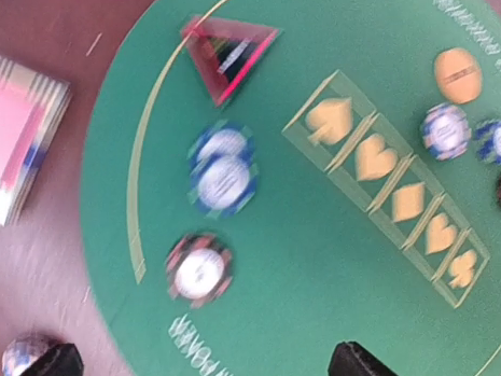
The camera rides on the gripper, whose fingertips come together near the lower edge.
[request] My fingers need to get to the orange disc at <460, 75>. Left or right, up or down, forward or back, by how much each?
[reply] 22.9 cm to the right, then 6.2 cm up, then 21.2 cm forward
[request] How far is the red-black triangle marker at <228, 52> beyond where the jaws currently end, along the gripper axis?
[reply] 18.7 cm
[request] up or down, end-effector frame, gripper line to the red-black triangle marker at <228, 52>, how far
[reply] 6.6 cm up
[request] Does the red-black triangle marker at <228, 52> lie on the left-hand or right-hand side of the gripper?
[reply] right
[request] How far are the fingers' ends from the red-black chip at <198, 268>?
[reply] 13.5 cm
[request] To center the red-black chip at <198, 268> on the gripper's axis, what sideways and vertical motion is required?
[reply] 0.3 cm to the left, then 5.9 cm down
